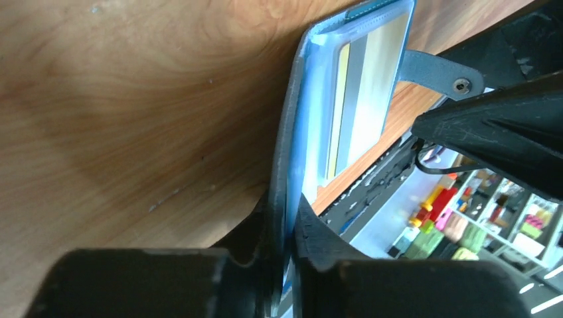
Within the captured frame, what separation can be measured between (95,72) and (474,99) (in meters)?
0.158

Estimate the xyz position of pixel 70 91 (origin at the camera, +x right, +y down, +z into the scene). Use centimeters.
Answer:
(-5.0, -1.6, 6.6)

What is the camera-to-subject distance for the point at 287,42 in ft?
0.353

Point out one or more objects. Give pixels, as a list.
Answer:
- card holder (302,132)

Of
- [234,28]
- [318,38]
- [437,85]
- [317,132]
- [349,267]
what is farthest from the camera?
[437,85]

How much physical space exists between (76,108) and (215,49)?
0.134ft

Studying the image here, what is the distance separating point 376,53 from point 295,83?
0.058 m

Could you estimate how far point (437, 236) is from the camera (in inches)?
149.28

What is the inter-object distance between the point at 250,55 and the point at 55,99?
5.7cm

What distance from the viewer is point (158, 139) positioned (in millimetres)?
89

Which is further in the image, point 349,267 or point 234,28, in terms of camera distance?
point 234,28

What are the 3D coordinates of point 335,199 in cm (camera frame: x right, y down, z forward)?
(4.2, 3.3, 25.0)

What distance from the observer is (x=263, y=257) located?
68 mm

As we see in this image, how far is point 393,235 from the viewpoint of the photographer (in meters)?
0.652

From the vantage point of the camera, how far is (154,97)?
0.081m

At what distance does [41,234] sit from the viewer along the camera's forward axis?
7.8 cm

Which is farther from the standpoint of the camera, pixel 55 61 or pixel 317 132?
pixel 317 132

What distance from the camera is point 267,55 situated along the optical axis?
104mm
